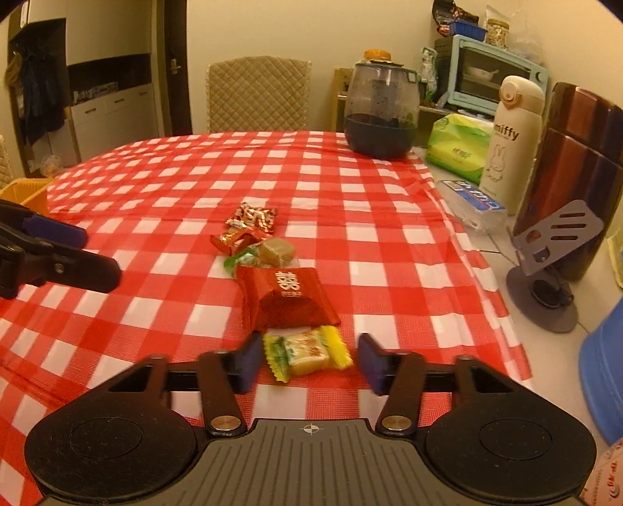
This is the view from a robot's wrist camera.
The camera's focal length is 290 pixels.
distance camera pixel 113,185
~373 millimetres
Pixel 283,361 vs pixel 245,211: is the first one nearer the camera?
yes
I wonder if pixel 508,391 is further away from the camera than pixel 528,262.
no
What depth would a depth sensor at the camera report for pixel 350,162?
~423 millimetres
Straight-line distance, pixel 528,262 to pixel 113,185?
~540 millimetres
Estimate the distance from the camera to pixel 72,204.
~330 millimetres
How much is the distance from pixel 283,361 to pixel 72,204?
~424 millimetres
